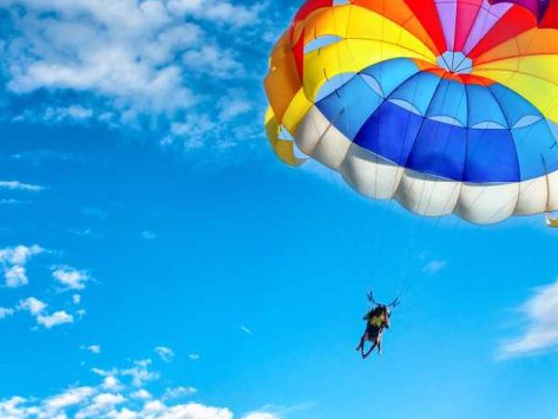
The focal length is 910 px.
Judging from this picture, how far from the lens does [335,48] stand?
23138mm

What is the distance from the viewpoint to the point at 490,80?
2360 centimetres

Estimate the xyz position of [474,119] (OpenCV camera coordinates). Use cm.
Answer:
(500, -230, 2345)

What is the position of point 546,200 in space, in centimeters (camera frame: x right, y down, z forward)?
(685, -25, 2363)

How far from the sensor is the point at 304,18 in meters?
22.9

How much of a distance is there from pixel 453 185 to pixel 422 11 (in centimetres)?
455

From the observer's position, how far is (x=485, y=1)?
22.3m

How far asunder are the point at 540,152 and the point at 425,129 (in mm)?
2923

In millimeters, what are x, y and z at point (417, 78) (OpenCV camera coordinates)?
(3568, -3390, 23622)

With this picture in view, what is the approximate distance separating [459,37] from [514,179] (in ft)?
12.8

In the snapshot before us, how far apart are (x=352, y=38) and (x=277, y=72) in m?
2.13

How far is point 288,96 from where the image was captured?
23.7m

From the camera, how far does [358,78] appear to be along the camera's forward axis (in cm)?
2353

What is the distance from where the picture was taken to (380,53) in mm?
23389

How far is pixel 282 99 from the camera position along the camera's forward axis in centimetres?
2378

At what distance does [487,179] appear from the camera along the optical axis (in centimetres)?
2362

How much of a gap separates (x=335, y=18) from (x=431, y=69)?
9.77 feet

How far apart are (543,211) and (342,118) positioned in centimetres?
578
